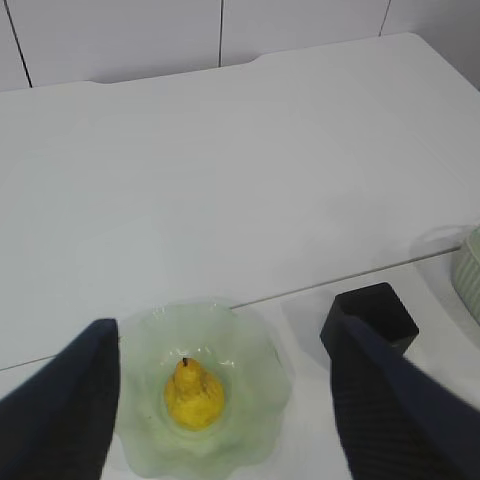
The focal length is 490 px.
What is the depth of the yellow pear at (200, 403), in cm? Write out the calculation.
True size ~ 6.9 cm
Edge pixels: (170, 378), (217, 417)
Size in pixels = sqrt((217 - 170)**2 + (417 - 378)**2) = 61 px
Depth = focal length * true size / size in pixels = 490 * 6.9 / 61 = 55.4 cm
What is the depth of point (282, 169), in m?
0.89
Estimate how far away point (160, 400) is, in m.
0.61
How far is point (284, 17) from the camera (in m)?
1.06
